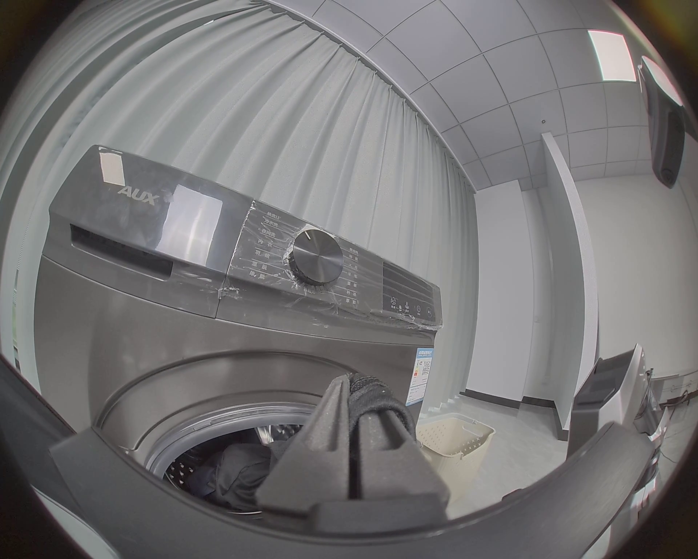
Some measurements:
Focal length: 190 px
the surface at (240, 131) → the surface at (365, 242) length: 32.2 inches
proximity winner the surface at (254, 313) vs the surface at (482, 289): the surface at (254, 313)
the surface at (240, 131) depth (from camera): 24.9 inches
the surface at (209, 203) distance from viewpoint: 5.8 inches
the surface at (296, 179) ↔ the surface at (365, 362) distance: 32.8 inches
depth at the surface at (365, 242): 39.7 inches
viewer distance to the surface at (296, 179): 31.2 inches
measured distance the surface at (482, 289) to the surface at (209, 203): 112.0 inches
